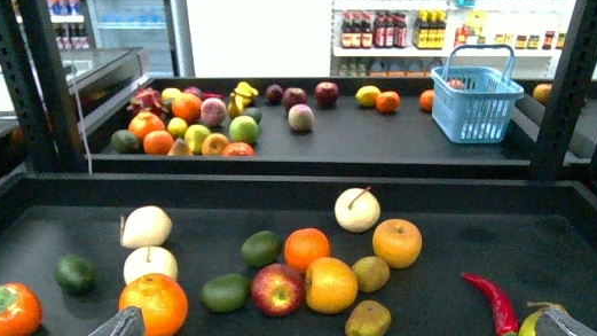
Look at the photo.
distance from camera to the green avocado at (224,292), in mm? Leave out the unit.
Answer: 690
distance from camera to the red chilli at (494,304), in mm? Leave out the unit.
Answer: 696
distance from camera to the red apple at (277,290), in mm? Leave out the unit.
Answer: 671
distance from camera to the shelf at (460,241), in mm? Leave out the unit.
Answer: 877
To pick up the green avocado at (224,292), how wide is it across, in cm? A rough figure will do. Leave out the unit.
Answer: 7
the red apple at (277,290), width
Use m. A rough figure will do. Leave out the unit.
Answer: 0.08
